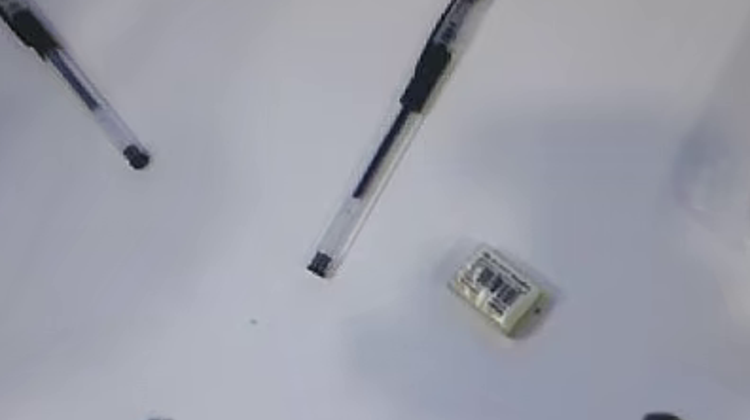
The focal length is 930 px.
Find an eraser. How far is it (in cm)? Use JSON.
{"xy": [499, 288], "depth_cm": 35.9}
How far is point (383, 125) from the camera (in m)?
0.407
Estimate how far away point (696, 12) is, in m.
0.387
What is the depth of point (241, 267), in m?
0.404
